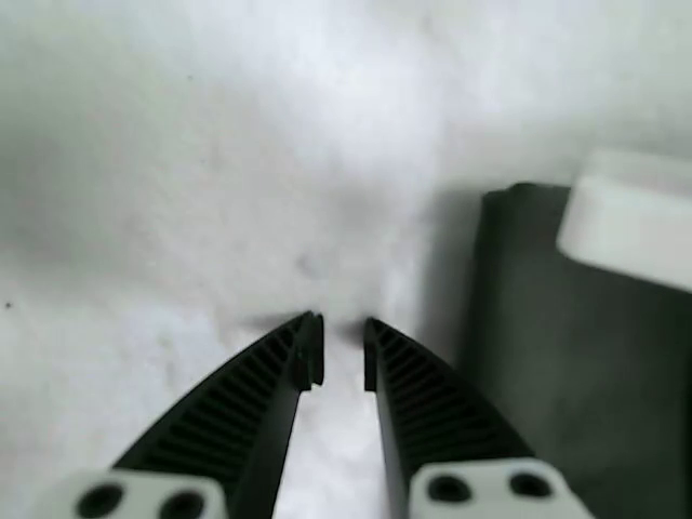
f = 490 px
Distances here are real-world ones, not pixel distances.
* **direct distance point (x=417, y=118)–point (x=94, y=178):** 6.6 centimeters
* **Euclidean point (x=521, y=116)–point (x=168, y=205):** 7.4 centimeters
* **point (x=160, y=371) observed depth:** 12.5 centimeters
* **point (x=94, y=178) z-depth:** 9.9 centimeters
* **real distance point (x=562, y=52) to point (x=160, y=371):** 11.5 centimeters
* **depth reading for point (x=168, y=205):** 10.4 centimeters
* **point (x=417, y=118) observed depth:** 9.4 centimeters
